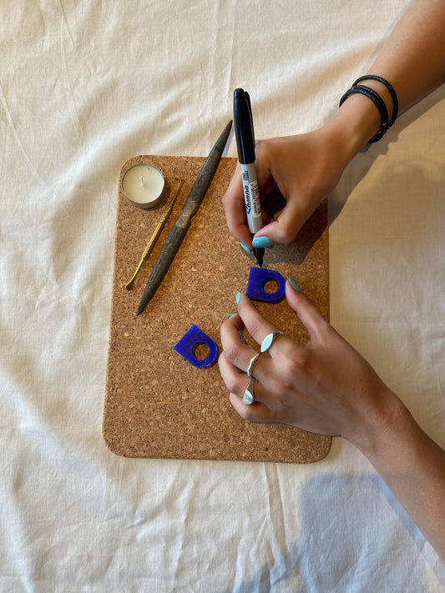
A grasp on the blue wax ring blank near column 191, row 344 requires a jaw opening of about 28 mm.
The photo places the gold metal tool near column 155, row 235 at a depth of 520 mm.
Looking through the camera, the black bracelet near column 376, row 103 is about 489 mm away.
The bigger of the two, the gold metal tool near column 155, row 235 or the black marker, is the black marker.
A gripper closing on the gold metal tool near column 155, row 235 needs an opening of about 5 mm.
